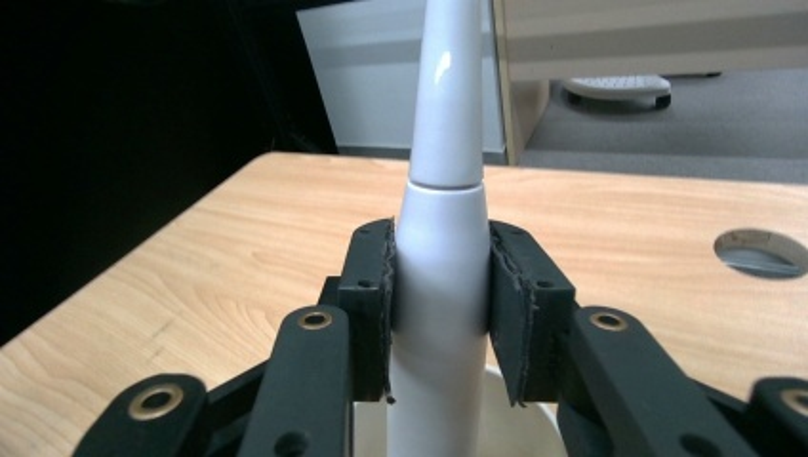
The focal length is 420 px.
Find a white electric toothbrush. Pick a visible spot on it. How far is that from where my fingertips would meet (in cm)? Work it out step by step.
Where the fingertips would meet: at (436, 252), depth ~ 11.2 cm
White electric toothbrush: at (441, 231), depth ~ 8.8 cm
Forward = object depth - fingertip depth = 8.8 - 11.2 = -2.4 cm
Right of the fingertips ~ -0.1 cm
Down from the fingertips ~ -0.6 cm
Distance = sqrt(forward**2 + right**2 + down**2) = sqrt((-2.4)**2 + (-0.1)**2 + (-0.6)**2) = 2.5 cm
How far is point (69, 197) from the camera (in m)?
1.032
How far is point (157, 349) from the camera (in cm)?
32.7
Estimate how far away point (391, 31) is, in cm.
132.7
